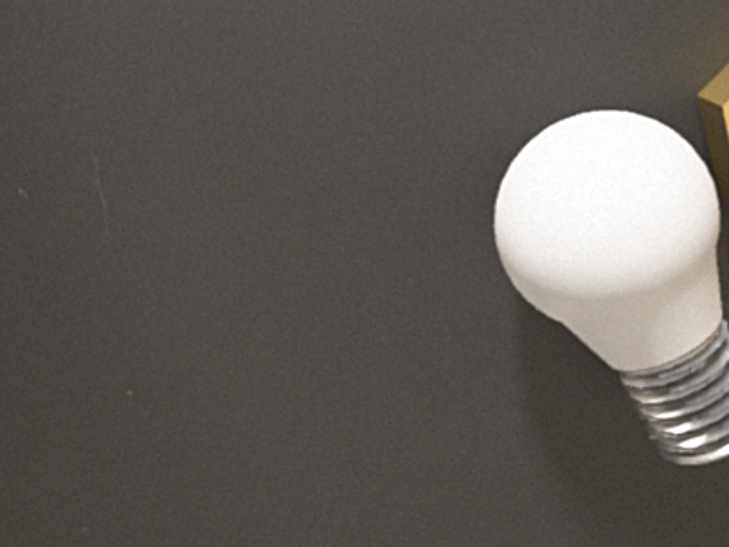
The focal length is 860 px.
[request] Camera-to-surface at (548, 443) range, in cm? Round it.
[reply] 22
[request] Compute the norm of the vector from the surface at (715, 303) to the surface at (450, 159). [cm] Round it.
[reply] 7
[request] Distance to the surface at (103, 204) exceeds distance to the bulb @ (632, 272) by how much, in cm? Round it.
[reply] 6
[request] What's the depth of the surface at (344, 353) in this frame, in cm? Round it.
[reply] 21
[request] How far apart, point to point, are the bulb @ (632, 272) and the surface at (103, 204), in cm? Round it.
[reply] 13
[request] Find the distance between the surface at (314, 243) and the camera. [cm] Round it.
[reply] 21
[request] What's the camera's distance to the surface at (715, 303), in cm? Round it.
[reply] 17
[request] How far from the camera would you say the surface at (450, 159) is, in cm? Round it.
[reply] 20
